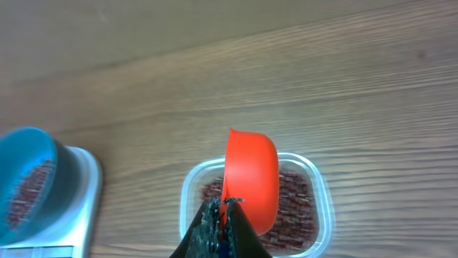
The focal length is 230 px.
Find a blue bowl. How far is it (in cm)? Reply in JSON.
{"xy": [29, 147], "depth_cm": 37.7}
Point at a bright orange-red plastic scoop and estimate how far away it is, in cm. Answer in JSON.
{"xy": [250, 183], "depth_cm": 12.3}
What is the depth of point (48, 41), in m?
0.475
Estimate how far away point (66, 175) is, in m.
0.324
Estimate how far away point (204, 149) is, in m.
0.372
